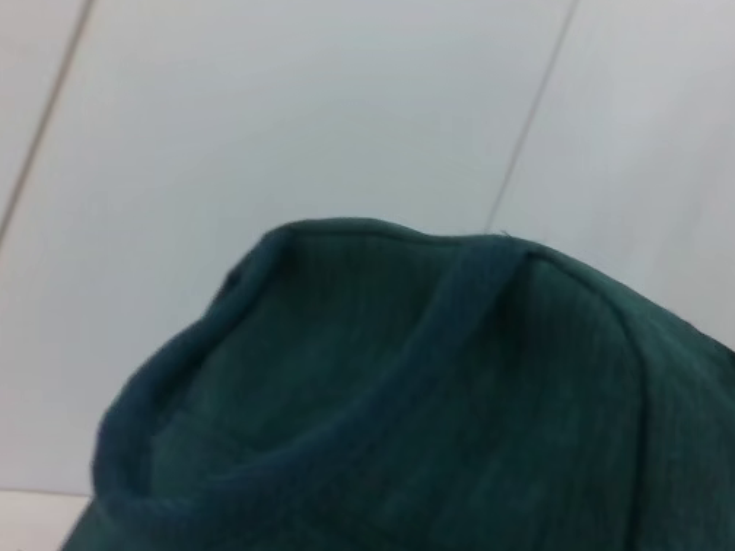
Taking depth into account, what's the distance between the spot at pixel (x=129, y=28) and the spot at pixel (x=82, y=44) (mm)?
Roughly 26 mm.
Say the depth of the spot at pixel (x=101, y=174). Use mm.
Roughly 454 mm.
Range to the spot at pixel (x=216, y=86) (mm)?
Roughly 487 mm.
